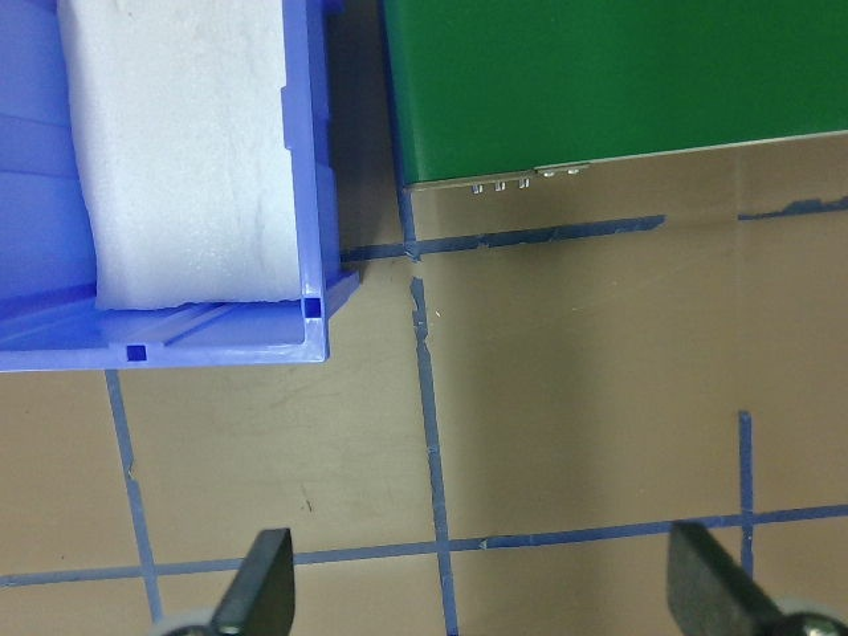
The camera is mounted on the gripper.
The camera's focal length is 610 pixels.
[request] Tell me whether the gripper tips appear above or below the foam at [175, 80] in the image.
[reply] The gripper tips appear below the foam at [175, 80] in the image.
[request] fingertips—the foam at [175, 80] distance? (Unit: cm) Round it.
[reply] Distance is 36 centimetres.
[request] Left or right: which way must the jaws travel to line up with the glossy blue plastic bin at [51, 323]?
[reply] That's left.
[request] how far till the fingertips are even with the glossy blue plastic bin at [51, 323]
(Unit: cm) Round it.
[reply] Still 21 centimetres.
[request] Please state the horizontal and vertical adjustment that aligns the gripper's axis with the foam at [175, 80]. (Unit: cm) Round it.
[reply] The gripper should go 18 centimetres left and 18 centimetres up.
